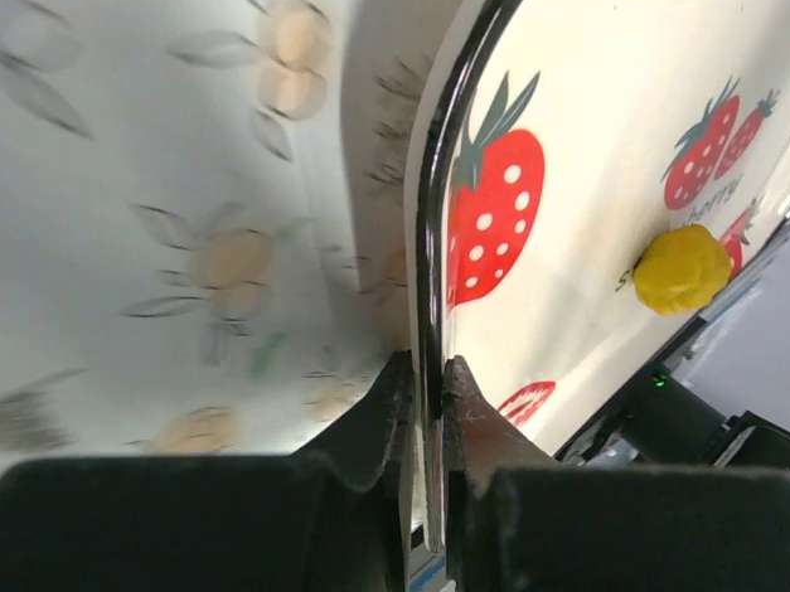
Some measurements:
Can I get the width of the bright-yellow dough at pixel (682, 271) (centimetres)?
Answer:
3.9 centimetres
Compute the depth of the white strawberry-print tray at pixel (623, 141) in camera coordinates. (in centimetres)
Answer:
16.1 centimetres
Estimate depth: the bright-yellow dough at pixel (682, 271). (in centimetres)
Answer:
22.4 centimetres
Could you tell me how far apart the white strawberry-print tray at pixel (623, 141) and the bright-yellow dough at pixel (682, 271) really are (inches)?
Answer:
3.4 inches
